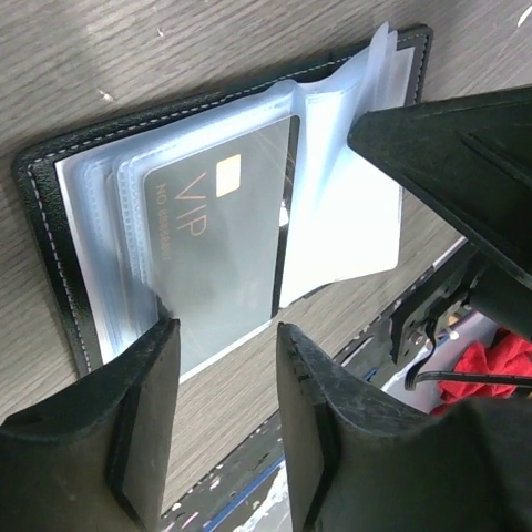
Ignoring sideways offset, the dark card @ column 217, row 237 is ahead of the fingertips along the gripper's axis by 2 centimeters.
